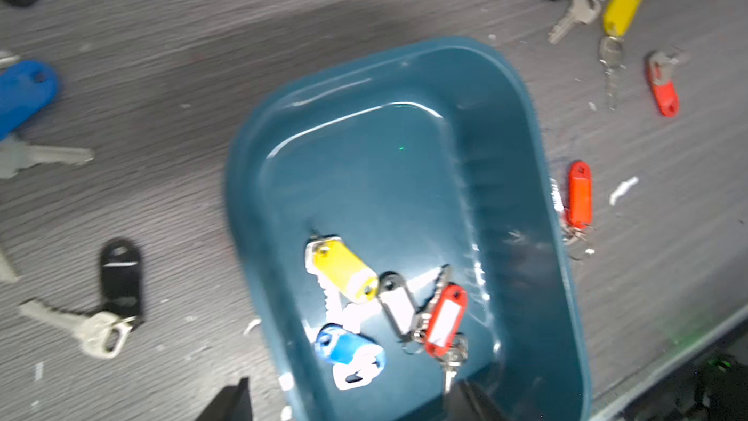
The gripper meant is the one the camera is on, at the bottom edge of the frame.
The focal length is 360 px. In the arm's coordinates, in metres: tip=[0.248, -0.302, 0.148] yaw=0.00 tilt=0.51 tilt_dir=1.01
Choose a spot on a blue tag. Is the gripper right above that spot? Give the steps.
Blue tag: at (19, 93)
Spot straight below the gripper: (282, 288)
Error right in the picture ≈ -0.128 m
Error up in the picture ≈ 0.101 m
Picture right, in the arm's axes = (cos(yaw), sin(yaw)) = (cos(0.00), sin(0.00)) = (1.000, 0.000)
Picture up, in the arm's axes = (-sin(yaw), cos(yaw)) = (0.000, 1.000)
Move = error right × picture right + error up × picture up = -0.128 × (1.000, 0.000) + 0.101 × (0.000, 1.000) = (-0.128, 0.101) m
Goal = tip + move = (0.248, -0.302) + (-0.128, 0.101) = (0.120, -0.201) m
Distance to move = √((-0.128)² + 0.101²) = 0.163 m
Lined up (within 0.02 m)? 0.163 ≥ 0.02, so no
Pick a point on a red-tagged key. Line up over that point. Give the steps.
Red-tagged key: at (449, 311)
Spot straight below the gripper: (282, 288)
Error right in the picture ≈ 0.116 m
Error up in the picture ≈ -0.025 m
Picture right, in the arm's axes = (cos(yaw), sin(yaw)) = (cos(0.00), sin(0.00)) = (1.000, 0.000)
Picture up, in the arm's axes = (-sin(yaw), cos(yaw)) = (0.000, 1.000)
Move = error right × picture right + error up × picture up = 0.116 × (1.000, 0.000) + (-0.025) × (0.000, 1.000) = (0.116, -0.025) m
Goal = tip + move = (0.248, -0.302) + (0.116, -0.025) = (0.364, -0.327) m
Distance to move = √(0.116² + (-0.025)²) = 0.119 m
Lined up already (within 0.02 m)? 0.119 ≥ 0.02, so no
